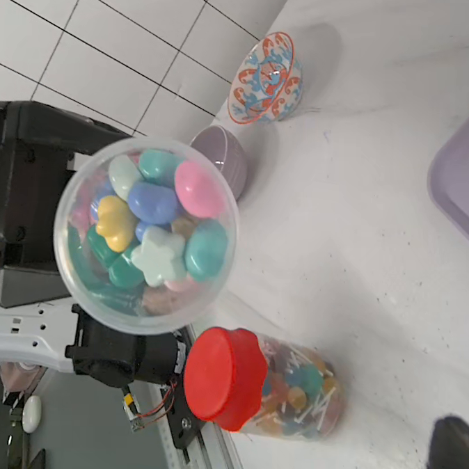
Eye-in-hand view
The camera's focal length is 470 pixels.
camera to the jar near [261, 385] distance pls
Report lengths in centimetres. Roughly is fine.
36 centimetres
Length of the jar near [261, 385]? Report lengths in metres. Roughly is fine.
0.14 metres
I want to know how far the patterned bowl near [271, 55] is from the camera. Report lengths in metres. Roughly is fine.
0.63 metres
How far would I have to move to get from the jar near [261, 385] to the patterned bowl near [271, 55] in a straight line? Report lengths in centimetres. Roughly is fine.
41 centimetres
